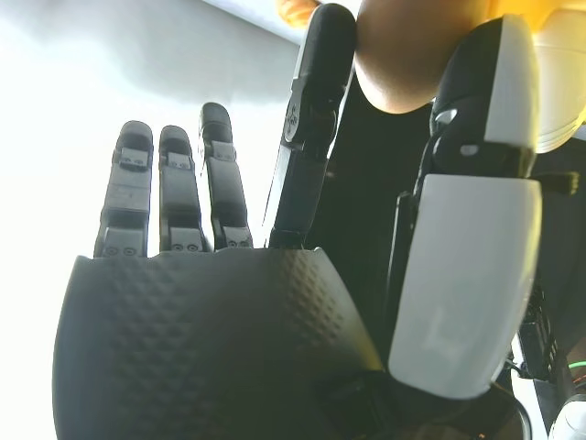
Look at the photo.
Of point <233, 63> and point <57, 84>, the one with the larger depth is point <233, 63>.
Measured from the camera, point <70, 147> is 27.7 centimeters away.
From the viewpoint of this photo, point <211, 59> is 34.5 centimeters away.
